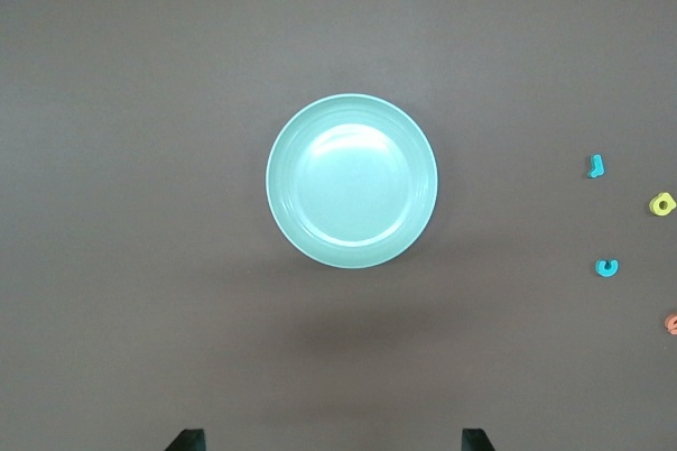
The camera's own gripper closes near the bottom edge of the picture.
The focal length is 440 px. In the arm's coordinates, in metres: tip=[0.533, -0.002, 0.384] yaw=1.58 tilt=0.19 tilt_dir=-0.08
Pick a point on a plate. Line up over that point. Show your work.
Plate: at (352, 174)
Where the gripper would land: (358, 239)
Error right in the image ≈ -0.004 m
Error up in the image ≈ 0.077 m
Image right, in the arm's axes = (cos(yaw), sin(yaw)) = (cos(1.58), sin(1.58)) = (-0.009, 1.000)
Image up, in the arm's axes = (-sin(yaw), cos(yaw)) = (-1.000, -0.009)
Move = error right · image right + error up · image up = -0.004 · (-0.009, 1.000) + 0.077 · (-1.000, -0.009) = (-0.077, -0.005) m
New position = tip + move = (0.533, -0.002) + (-0.077, -0.005) = (0.456, -0.007) m
Distance to move = √((-0.077)² + (-0.005)²) = 0.077 m
Lined up before moving (within 0.02 m)? 0.077 ≥ 0.02, so no
